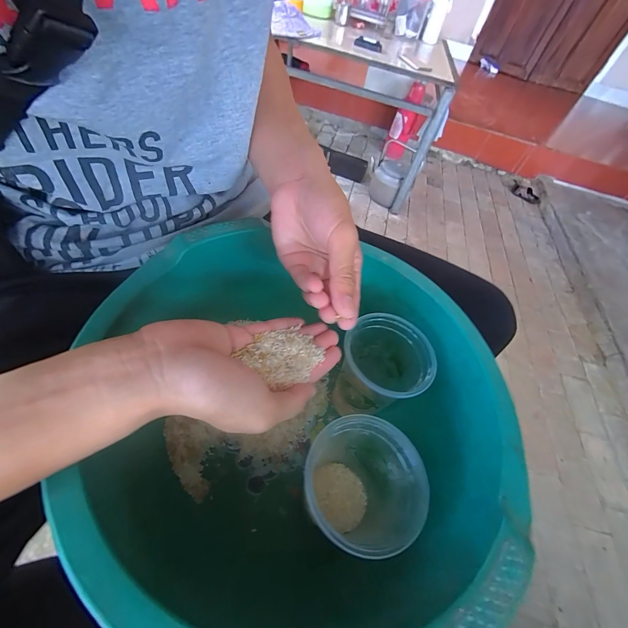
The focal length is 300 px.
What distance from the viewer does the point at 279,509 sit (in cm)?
30.8

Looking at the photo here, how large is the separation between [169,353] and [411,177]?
150.1 centimetres

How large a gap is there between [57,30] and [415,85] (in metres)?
1.965

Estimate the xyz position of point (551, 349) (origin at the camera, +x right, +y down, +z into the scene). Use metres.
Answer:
(0.904, 0.137, 1.155)

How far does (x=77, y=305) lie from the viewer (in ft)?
0.843

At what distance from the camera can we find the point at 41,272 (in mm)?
289

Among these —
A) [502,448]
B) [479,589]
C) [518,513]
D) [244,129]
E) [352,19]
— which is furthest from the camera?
[352,19]

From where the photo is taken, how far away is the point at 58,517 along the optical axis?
160mm

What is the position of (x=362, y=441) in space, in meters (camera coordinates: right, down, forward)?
(0.044, 0.116, 0.274)

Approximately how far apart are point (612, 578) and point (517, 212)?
1708 millimetres

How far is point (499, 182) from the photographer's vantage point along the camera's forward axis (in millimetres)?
1977

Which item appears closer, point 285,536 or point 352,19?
point 285,536

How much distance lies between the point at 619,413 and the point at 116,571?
142.8cm

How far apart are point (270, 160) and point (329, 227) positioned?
96 millimetres

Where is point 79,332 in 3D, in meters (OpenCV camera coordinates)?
(-0.174, 0.014, 0.224)

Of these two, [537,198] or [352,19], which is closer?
[352,19]

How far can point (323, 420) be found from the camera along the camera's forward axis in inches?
14.70

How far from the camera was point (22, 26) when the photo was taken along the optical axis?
139 mm

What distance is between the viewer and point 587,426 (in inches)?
38.70

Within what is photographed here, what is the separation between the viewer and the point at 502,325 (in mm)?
397

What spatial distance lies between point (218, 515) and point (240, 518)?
2.1 cm

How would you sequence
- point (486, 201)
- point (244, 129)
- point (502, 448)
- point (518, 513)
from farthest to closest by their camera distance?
point (486, 201), point (244, 129), point (502, 448), point (518, 513)

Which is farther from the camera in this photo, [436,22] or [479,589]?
[436,22]
